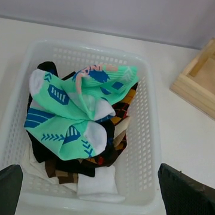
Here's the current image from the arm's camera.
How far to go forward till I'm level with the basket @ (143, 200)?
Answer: Approximately 3.5 inches
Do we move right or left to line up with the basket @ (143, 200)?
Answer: Right
